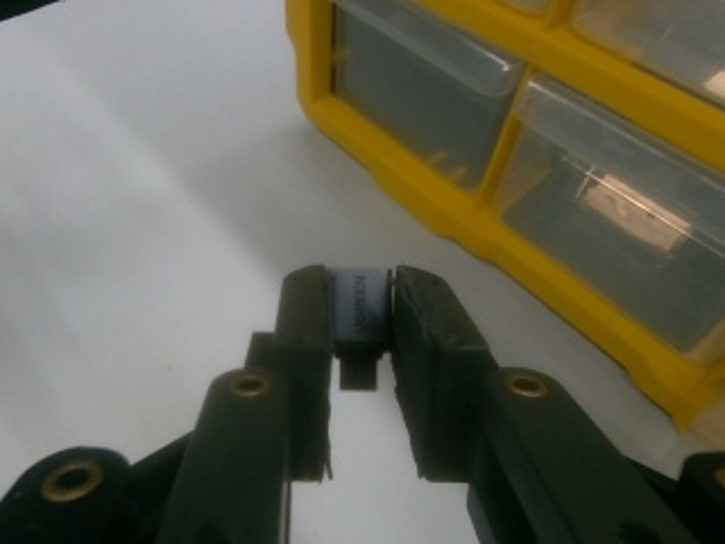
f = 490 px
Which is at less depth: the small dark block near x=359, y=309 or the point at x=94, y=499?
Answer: The point at x=94, y=499 is closest.
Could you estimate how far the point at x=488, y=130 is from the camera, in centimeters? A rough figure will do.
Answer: Roughly 23 centimeters from the viewpoint.
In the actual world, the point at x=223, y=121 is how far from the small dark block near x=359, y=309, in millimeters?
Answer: It comes to 269 millimeters.
